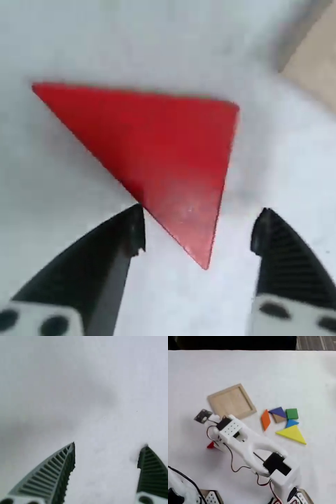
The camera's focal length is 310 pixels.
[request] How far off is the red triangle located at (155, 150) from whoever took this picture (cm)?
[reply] 11.2 cm
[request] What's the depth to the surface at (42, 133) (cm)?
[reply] 11.8 cm
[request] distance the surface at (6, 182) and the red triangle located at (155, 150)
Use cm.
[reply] 6.5 cm
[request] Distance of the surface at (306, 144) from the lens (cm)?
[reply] 11.6 cm
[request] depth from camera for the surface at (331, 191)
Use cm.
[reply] 12.5 cm
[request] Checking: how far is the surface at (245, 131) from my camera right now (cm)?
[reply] 11.4 cm
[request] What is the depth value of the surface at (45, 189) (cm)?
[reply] 13.0 cm
